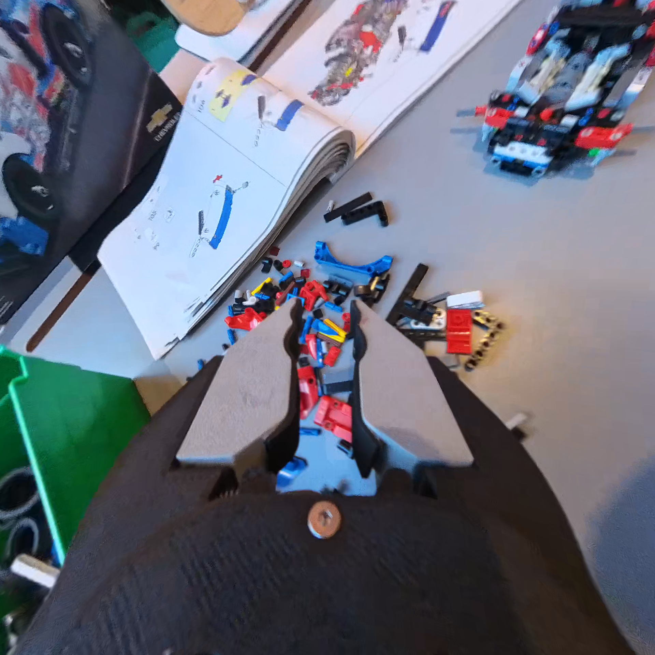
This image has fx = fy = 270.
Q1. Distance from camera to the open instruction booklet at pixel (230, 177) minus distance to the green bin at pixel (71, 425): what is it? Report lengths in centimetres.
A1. Approximately 8.3 cm.

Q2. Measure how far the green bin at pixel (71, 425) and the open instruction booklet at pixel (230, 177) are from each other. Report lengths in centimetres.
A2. Looks like 24.8 cm.

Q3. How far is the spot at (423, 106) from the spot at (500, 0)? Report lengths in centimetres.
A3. About 12.7 cm apart.

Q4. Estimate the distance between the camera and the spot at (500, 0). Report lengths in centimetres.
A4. About 26.4 cm from the camera.

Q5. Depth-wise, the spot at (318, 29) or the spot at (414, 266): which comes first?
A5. Going with the spot at (414, 266).

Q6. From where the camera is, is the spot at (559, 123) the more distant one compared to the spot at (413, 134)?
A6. no

